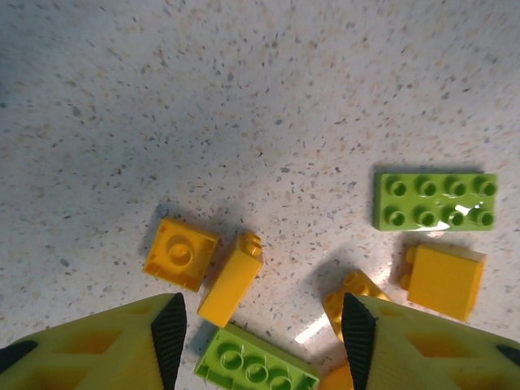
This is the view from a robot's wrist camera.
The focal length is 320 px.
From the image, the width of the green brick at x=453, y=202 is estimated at 3.0 cm.
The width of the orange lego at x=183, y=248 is 3.0 cm.
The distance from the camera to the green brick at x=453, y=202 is 17.0 cm.
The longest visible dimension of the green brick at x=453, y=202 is 6.5 cm.
